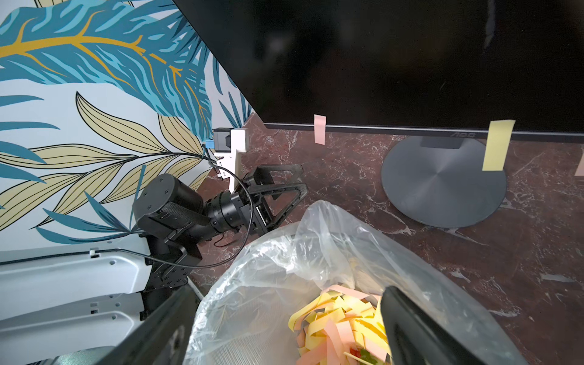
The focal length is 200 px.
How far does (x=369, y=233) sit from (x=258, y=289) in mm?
127

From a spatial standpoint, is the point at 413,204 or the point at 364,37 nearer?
the point at 364,37

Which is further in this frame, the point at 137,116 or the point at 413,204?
the point at 137,116

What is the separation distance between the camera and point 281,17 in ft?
0.675

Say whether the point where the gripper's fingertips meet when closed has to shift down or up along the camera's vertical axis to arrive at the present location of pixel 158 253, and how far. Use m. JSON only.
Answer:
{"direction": "down", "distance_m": 0.050}

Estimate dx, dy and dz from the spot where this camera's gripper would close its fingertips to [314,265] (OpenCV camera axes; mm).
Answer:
(22, 17, 78)

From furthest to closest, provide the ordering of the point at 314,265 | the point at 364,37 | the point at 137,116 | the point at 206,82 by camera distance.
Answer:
the point at 206,82, the point at 137,116, the point at 364,37, the point at 314,265

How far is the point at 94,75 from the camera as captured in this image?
17.45 inches

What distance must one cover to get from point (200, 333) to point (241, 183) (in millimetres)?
158

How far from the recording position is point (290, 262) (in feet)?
0.565

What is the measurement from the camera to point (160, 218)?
0.265 m

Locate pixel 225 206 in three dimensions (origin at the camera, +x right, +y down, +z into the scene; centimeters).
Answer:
(-9.4, 3.9, 31.2)

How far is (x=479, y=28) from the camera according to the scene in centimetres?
16.0

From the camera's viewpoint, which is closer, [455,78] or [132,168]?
[455,78]

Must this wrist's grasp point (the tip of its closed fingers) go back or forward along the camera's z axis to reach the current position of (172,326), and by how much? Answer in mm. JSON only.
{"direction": "back", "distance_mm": 18}

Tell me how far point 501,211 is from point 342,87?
1.145ft

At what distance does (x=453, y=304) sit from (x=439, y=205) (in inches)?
12.38

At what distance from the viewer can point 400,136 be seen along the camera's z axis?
1.566 ft

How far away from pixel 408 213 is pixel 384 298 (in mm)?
352

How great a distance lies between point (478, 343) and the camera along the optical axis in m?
0.113

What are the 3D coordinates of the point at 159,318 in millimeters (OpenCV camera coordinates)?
(-45, 46, 73)

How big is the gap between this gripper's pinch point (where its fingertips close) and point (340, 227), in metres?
0.084

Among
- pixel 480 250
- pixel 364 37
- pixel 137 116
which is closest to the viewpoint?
pixel 364 37

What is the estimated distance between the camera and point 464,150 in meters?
0.397

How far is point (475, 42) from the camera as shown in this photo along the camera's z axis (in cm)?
16.9

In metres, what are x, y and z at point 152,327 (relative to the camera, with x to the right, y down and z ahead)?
(-0.045, 0.047, 0.069)

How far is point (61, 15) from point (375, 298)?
28.02 inches
